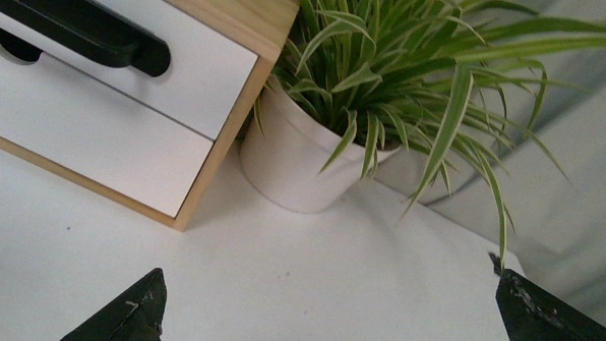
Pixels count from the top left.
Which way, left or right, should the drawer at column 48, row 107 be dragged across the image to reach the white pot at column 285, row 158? right
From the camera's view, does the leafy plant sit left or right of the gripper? right
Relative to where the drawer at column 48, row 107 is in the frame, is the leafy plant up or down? up
